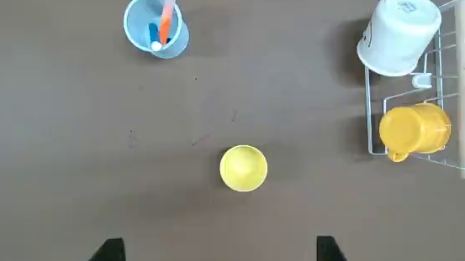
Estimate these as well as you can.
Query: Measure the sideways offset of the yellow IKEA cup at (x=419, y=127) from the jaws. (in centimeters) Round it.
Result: About 25 cm right, I think.
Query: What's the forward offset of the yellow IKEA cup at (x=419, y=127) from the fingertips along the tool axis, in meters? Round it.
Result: 0.28 m more.
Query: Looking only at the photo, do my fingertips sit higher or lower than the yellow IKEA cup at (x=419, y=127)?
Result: In the photo, the fingertips appear lower than the yellow IKEA cup at (x=419, y=127).
